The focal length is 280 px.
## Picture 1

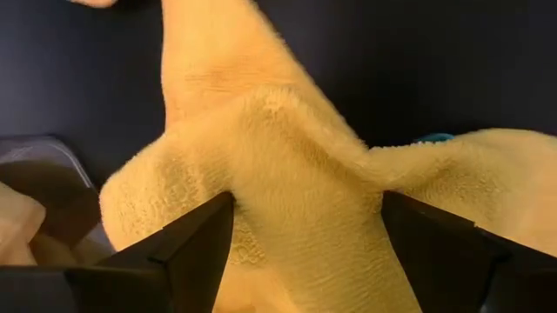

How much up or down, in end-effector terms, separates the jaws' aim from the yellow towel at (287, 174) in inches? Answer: Go 0.5 in up.
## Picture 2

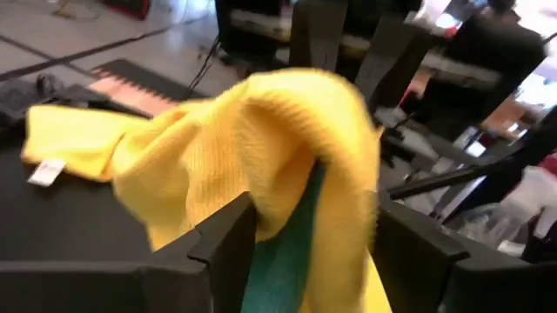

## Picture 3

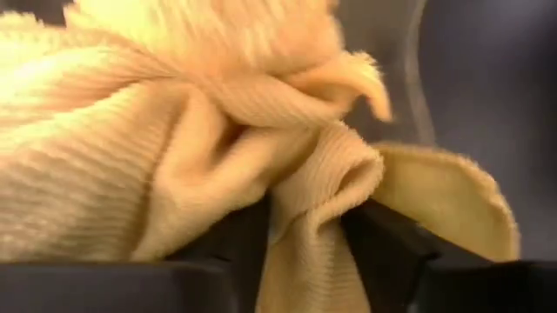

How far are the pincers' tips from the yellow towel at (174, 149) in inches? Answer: Looks like 2.2 in.
